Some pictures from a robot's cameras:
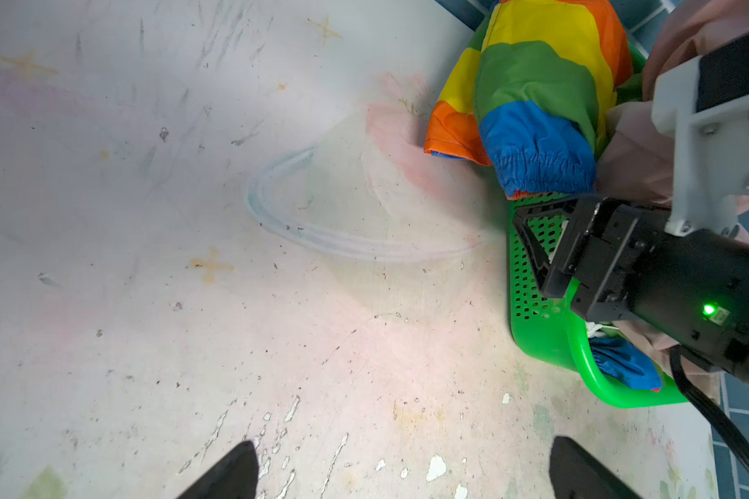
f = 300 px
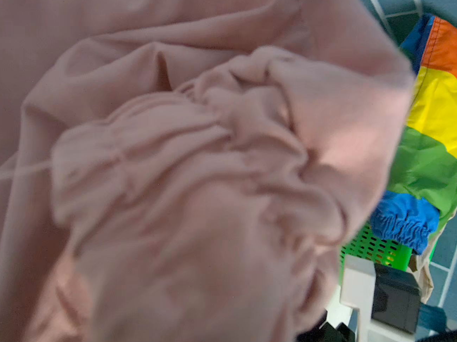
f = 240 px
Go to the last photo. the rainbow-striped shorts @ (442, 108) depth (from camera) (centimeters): 26
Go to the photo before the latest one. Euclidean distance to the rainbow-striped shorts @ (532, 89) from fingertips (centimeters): 26
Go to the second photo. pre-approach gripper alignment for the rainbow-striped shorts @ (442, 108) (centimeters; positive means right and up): (+27, +1)
